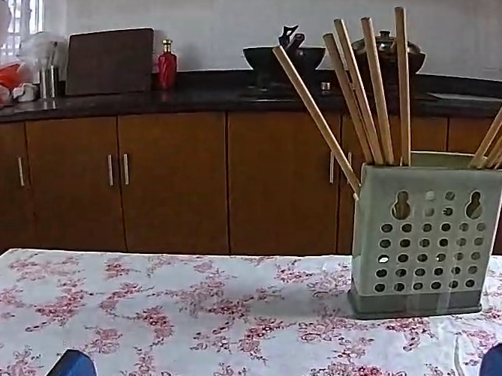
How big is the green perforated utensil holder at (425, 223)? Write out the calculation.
Actual size ~ 15.5 cm
Edge pixels: (422, 315), (434, 152)
Apparent size = sqrt((434 - 422)**2 + (315 - 152)**2) = 163 px
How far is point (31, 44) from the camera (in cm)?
182.3
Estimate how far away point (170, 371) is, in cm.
32.8
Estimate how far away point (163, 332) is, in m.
0.382
